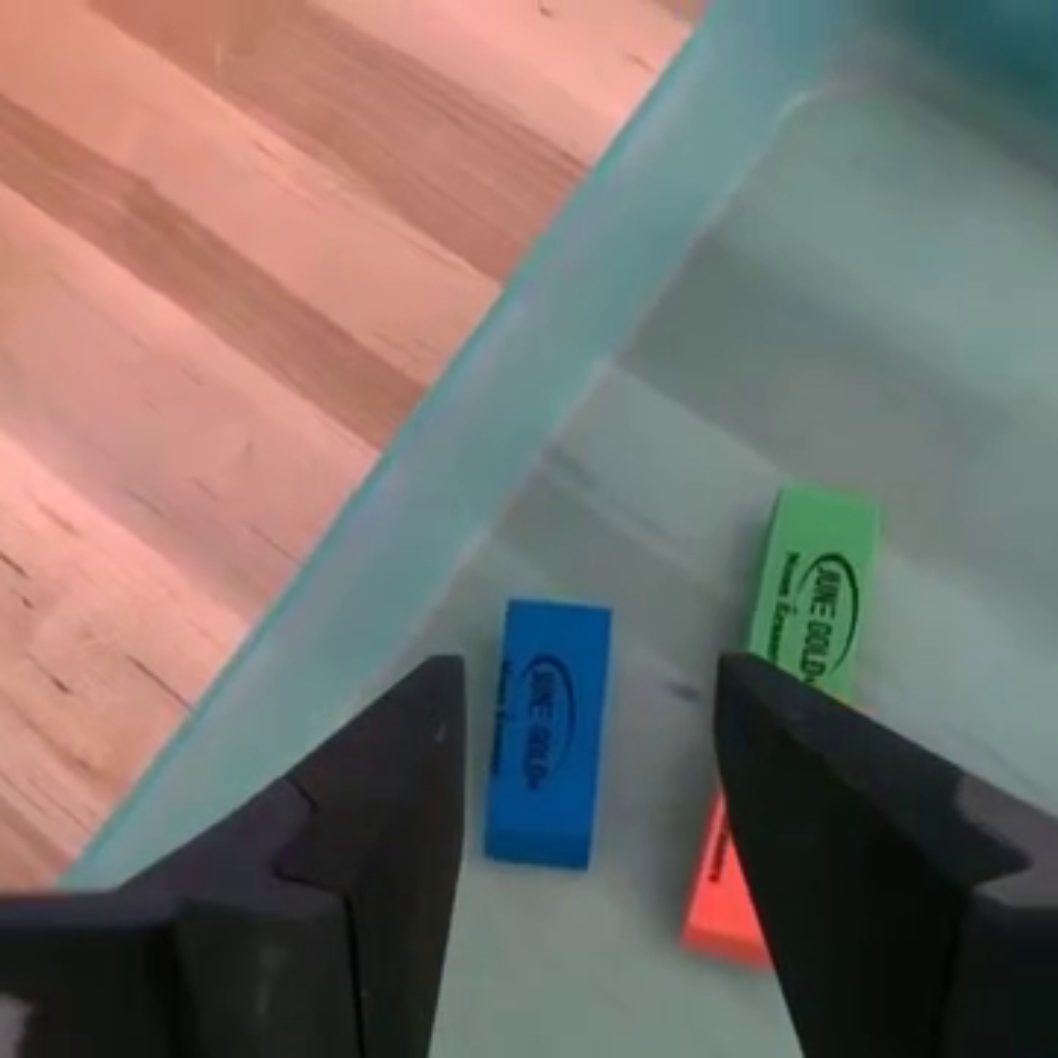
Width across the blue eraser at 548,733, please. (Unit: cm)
~2.0 cm
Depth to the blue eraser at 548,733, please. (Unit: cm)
~17.9 cm
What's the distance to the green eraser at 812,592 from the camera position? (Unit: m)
~0.180 m
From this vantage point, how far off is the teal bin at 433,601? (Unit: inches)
~7.6 in
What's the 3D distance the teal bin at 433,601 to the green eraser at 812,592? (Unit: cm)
~7.4 cm
